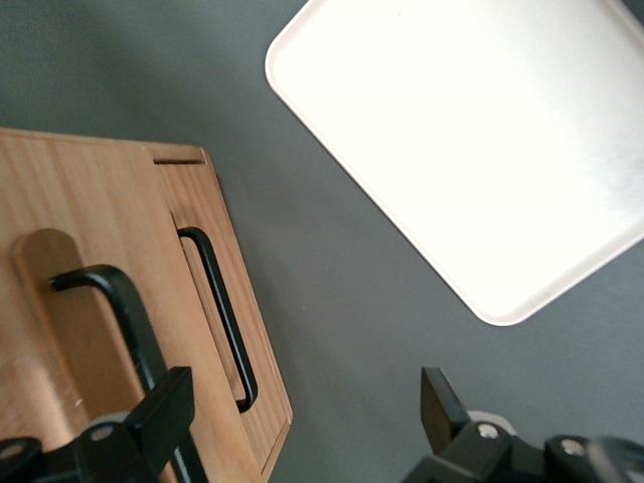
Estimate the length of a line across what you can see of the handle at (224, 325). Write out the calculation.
Actual span ~ 16.5 cm
Edges: (191, 227), (252, 405)
Span in pixels = sqrt((252 - 191)**2 + (405 - 227)**2) = 188 px
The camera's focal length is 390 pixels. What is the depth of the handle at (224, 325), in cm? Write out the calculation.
Depth = focal length * actual span / span in pixels = 390 * 16.5 / 188 = 34.2 cm
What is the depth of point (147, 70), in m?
0.430
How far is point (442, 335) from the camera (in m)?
0.435
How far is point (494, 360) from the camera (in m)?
0.430
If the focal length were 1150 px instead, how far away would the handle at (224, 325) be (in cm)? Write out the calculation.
Depth = focal length * actual span / span in pixels = 1150 * 16.5 / 188 = 100.9 cm
